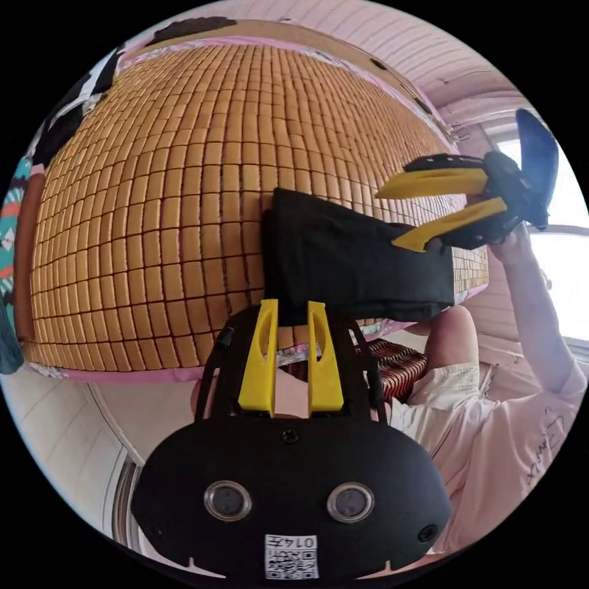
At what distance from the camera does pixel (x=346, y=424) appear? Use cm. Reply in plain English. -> The depth of pixel (x=346, y=424) is 4.9 centimeters.
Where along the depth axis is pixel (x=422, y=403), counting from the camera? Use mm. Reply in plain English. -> The camera is separated from pixel (x=422, y=403) by 339 millimeters.
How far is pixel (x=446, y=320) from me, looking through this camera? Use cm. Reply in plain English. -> In camera coordinates, pixel (x=446, y=320) has a depth of 50.0 centimeters.
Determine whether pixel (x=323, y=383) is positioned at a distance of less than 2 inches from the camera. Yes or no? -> No.
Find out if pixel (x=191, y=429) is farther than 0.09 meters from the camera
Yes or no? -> No.
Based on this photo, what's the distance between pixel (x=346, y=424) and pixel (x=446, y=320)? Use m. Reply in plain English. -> Pixel (x=346, y=424) and pixel (x=446, y=320) sit about 0.709 meters from each other.
